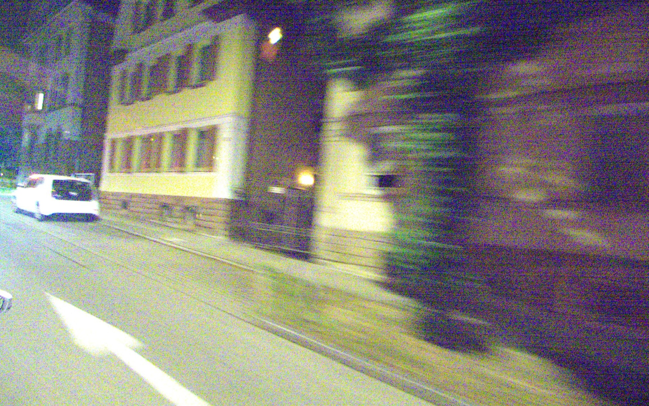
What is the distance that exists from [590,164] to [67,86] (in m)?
25.2

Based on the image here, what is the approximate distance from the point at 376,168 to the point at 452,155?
447 cm

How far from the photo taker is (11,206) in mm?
14208

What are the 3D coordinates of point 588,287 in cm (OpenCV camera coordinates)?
(441, 121, 560)

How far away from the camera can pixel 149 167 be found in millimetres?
13556

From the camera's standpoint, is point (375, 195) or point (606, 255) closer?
point (606, 255)

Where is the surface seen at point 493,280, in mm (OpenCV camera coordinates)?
(3104, 1229, 6191)

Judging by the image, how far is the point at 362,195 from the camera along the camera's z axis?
796cm

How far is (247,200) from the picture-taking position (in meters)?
11.5

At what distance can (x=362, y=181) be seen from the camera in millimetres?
7993

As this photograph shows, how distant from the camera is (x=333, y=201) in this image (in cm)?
839

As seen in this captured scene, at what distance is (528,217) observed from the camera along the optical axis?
19.7ft

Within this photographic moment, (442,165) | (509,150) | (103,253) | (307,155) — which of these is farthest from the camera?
(307,155)

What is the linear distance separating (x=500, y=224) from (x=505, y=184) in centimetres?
72

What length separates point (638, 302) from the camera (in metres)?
5.18

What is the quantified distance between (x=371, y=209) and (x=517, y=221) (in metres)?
2.97

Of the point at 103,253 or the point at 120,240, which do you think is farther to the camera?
the point at 120,240

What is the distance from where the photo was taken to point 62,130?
1971cm

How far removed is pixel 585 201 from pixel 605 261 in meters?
0.99

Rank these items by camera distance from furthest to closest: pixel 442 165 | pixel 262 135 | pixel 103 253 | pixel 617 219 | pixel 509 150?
1. pixel 262 135
2. pixel 103 253
3. pixel 509 150
4. pixel 617 219
5. pixel 442 165

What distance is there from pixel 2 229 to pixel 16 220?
251cm

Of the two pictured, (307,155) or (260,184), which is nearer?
(260,184)

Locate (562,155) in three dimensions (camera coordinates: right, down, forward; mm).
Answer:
(4088, -942, 5751)
